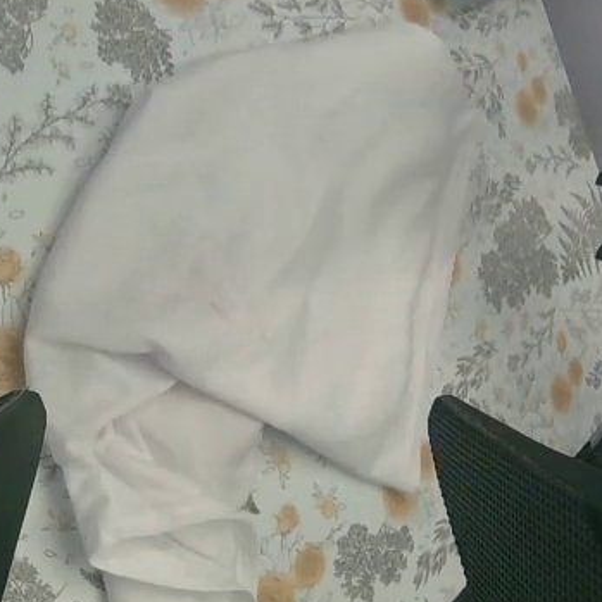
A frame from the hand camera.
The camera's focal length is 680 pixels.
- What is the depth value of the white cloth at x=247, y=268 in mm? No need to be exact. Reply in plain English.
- About 461 millimetres from the camera.
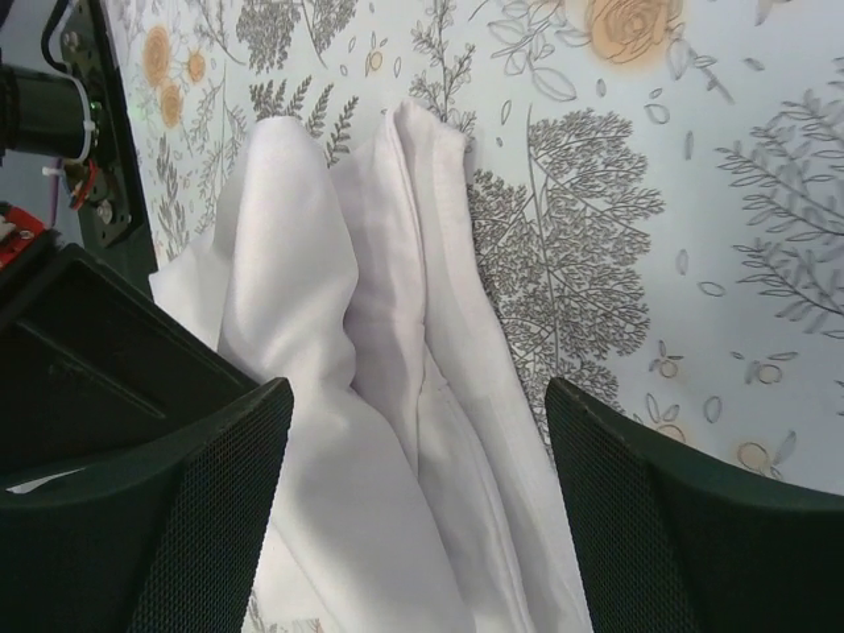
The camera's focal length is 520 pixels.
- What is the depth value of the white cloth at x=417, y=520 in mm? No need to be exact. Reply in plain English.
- About 202 millimetres from the camera.
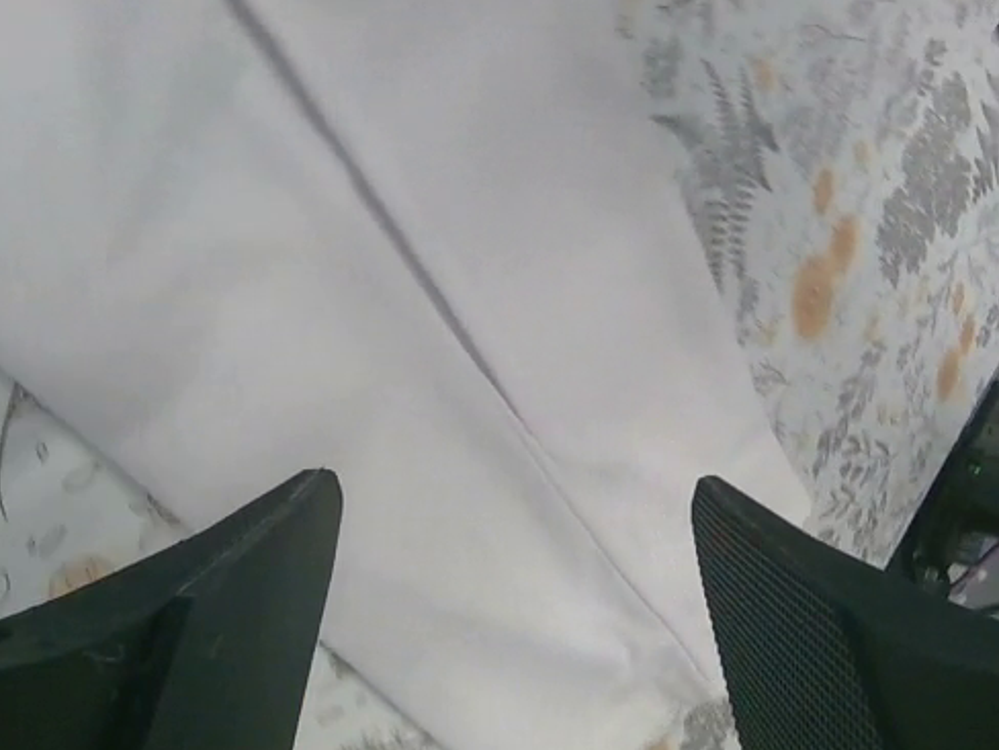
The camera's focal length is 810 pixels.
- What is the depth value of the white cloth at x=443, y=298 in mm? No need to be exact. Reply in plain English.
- About 259 millimetres from the camera.
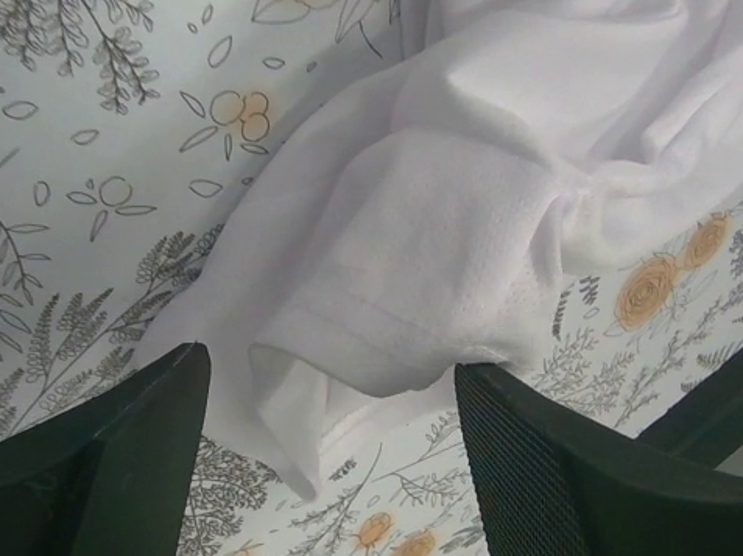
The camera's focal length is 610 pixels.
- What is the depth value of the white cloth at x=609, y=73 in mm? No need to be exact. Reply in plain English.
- About 139 millimetres from the camera.
